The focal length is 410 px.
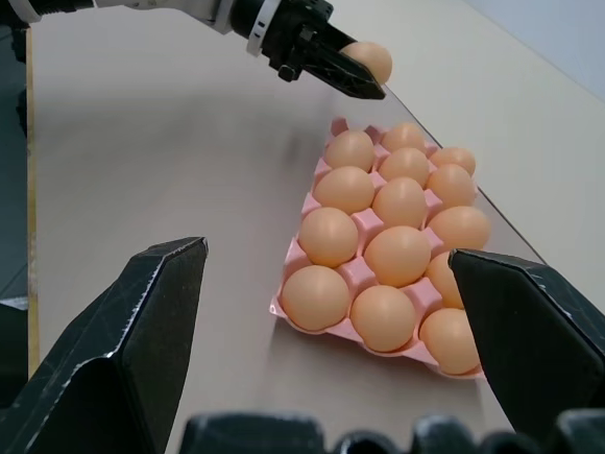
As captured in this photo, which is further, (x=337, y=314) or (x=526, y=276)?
(x=337, y=314)

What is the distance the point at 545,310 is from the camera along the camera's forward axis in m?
0.068

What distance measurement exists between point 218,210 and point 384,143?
15.9 cm

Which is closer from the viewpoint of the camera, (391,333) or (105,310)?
(105,310)

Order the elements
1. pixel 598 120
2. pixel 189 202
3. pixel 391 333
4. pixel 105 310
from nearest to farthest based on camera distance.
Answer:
pixel 105 310 → pixel 391 333 → pixel 189 202 → pixel 598 120

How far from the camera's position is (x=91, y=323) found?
0.062 m

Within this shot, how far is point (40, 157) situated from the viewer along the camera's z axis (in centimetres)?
32.4

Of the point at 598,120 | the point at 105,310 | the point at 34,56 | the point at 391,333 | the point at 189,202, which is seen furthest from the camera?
the point at 598,120

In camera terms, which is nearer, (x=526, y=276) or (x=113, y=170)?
(x=526, y=276)

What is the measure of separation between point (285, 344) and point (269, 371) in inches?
0.78

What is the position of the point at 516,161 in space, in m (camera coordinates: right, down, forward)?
(0.239, -0.073, 0.457)

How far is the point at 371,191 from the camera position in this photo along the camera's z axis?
0.311m

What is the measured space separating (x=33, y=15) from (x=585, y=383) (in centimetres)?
36.1

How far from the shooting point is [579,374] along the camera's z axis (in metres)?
0.061

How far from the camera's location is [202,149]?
364 mm

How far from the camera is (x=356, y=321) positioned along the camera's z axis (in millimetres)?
238

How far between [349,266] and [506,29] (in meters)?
0.705

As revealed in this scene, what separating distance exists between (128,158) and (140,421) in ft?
1.034

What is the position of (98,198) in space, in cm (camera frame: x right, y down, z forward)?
(-15.3, -2.1, 30.7)

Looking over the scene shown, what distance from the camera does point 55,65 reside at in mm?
415

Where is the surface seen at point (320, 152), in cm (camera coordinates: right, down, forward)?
(1.8, -7.1, 39.6)

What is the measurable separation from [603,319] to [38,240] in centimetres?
30.6

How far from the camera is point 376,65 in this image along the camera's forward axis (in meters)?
0.338
